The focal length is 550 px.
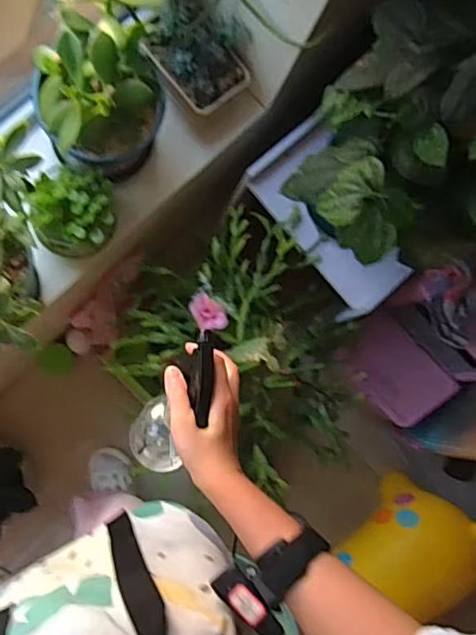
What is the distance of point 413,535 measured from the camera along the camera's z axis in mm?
1171

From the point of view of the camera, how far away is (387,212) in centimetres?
57.4

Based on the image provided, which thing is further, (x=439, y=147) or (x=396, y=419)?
(x=396, y=419)

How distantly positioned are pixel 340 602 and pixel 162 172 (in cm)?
75.7

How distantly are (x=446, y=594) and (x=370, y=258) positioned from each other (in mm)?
872

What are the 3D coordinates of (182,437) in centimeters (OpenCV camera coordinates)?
(-5.2, 11.1, 49.3)

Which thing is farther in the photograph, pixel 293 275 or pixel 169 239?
pixel 169 239

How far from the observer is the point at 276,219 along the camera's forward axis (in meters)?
1.03

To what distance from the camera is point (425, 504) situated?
1.23 metres

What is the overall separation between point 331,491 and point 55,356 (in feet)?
2.32

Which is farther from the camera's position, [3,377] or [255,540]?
[3,377]

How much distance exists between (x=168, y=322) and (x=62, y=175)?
294 millimetres

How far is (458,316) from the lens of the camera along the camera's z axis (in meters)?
1.06

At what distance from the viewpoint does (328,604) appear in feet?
1.35

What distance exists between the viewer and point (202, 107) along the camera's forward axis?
36.24 inches

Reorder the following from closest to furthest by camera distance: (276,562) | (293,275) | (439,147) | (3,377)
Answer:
(276,562)
(439,147)
(293,275)
(3,377)

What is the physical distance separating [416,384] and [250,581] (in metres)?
0.87

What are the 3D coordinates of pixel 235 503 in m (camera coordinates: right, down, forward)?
(-0.003, 0.161, 0.468)

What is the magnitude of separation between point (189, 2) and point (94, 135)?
0.958ft

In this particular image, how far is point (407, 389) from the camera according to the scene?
1233 millimetres

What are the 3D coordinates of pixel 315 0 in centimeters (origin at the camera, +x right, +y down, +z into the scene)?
(9.6, -41.0, 76.6)

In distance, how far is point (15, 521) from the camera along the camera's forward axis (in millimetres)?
1200

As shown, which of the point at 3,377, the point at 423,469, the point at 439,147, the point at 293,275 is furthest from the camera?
the point at 423,469
